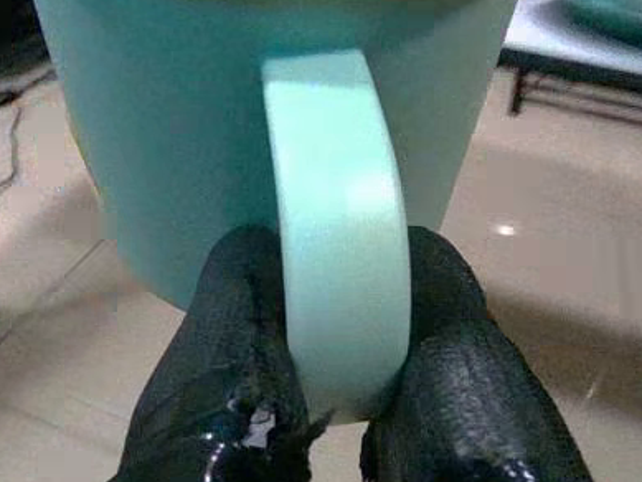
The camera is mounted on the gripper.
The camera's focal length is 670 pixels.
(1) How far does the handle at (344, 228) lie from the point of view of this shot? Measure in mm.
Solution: 64 millimeters, roughly.
